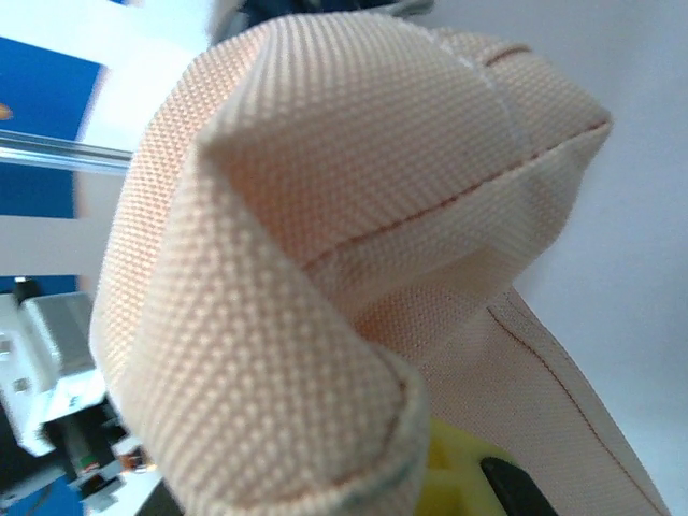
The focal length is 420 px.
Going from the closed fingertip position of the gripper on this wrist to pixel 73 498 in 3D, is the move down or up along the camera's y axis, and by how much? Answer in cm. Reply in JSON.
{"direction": "down", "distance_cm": 35.8}

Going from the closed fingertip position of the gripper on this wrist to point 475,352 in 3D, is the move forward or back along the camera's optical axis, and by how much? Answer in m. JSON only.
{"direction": "forward", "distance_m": 0.026}

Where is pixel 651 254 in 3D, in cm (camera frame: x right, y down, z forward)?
(15.1, -0.2, 20.4)

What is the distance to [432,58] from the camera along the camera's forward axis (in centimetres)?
6.7

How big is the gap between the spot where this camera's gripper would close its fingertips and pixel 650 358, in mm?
186

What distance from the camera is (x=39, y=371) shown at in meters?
0.169

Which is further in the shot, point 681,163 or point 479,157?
point 681,163

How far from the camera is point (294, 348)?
0.050m

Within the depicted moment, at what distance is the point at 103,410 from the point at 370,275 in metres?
0.213

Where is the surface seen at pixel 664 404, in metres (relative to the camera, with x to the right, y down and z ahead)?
(0.154, 0.070, 0.199)

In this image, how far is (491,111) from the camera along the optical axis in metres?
0.067

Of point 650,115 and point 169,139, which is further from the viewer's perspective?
point 650,115

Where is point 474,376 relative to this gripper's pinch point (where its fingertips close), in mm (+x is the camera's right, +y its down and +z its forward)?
(36, 0, 25)

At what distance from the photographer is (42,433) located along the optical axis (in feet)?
0.662

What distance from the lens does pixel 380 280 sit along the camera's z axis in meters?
0.064

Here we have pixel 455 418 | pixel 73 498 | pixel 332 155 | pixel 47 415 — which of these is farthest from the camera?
pixel 73 498

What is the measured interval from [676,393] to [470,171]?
20.4 centimetres

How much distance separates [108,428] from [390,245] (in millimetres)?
217

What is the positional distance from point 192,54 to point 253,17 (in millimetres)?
298

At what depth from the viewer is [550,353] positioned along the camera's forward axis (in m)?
0.130

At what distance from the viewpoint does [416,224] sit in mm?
61

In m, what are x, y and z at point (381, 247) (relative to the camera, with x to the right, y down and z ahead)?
(0.006, -0.001, 0.060)

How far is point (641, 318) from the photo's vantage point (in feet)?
0.679

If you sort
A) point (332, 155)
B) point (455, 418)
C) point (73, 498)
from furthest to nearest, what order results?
point (73, 498)
point (455, 418)
point (332, 155)

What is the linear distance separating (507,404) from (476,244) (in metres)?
0.071

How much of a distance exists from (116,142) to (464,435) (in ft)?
2.990
